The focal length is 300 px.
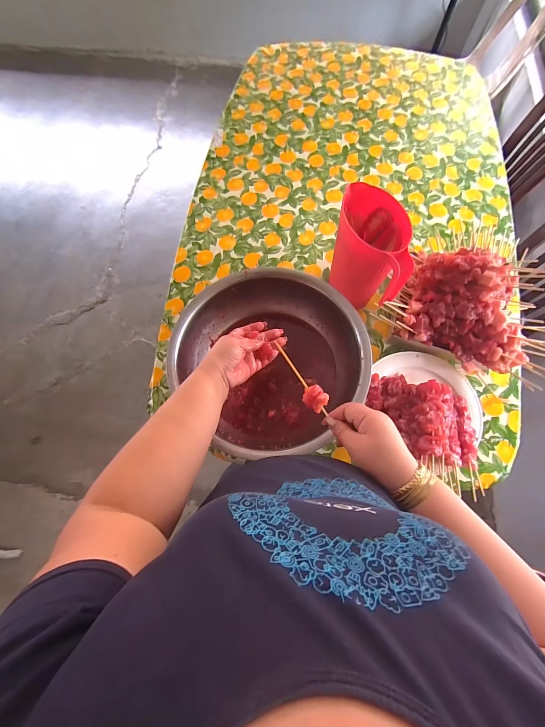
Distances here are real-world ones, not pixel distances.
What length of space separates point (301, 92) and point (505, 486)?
1.575 metres

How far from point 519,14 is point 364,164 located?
1361mm

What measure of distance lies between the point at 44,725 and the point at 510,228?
1.094m

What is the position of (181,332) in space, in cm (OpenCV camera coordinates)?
(-17.6, -6.1, 58.7)

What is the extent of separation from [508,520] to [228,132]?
166.1 centimetres

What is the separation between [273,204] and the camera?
0.828 metres

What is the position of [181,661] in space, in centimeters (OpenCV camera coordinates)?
(-4.3, 14.2, 14.4)

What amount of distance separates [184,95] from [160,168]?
58.8 cm

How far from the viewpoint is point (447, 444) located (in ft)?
1.789

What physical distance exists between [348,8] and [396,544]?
284.4 cm

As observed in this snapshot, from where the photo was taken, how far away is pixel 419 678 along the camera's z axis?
0.146 m

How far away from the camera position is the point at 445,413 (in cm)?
56.4

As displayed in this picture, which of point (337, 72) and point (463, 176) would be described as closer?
point (463, 176)

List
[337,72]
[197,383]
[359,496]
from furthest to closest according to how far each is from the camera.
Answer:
1. [337,72]
2. [197,383]
3. [359,496]

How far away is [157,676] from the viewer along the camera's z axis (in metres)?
0.139

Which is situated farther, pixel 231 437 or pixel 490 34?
pixel 490 34

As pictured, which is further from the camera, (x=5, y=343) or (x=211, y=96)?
(x=211, y=96)

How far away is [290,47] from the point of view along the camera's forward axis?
1.036 meters

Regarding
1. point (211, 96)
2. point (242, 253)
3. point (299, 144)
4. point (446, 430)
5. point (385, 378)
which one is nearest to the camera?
point (446, 430)

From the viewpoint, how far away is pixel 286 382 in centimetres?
64.1

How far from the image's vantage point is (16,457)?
1.285 meters

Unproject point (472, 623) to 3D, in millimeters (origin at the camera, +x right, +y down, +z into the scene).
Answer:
(116, 151, 176)

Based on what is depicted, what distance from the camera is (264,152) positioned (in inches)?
34.93
